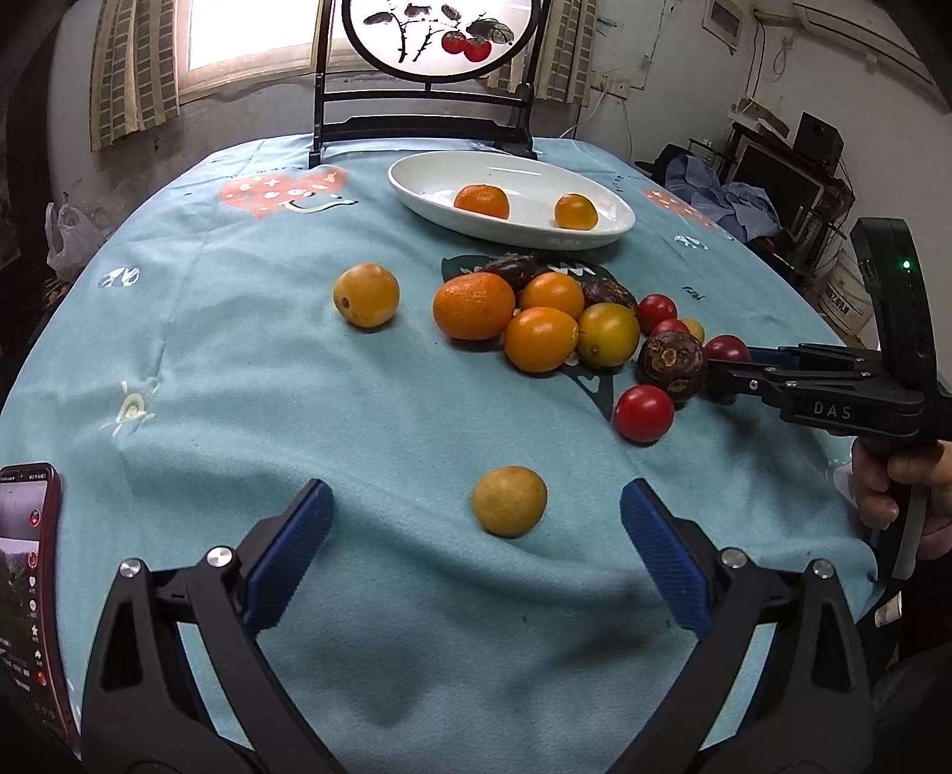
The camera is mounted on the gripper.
Suppose someone pokes the dark brown fruit near [672, 361] so it slides left in the picture; does it go toward the centre or away from the centre of the frame?
Options: toward the centre | away from the centre
toward the centre
Scanning the image from right to left, is the orange near [474, 307] passed before the red tomato near [642, 417]?
Options: yes | no
no
Numbering the items starting from the image's right edge, which gets number 1, the orange near [474, 307] or the red tomato near [642, 417]?
Options: the red tomato | the orange
the red tomato
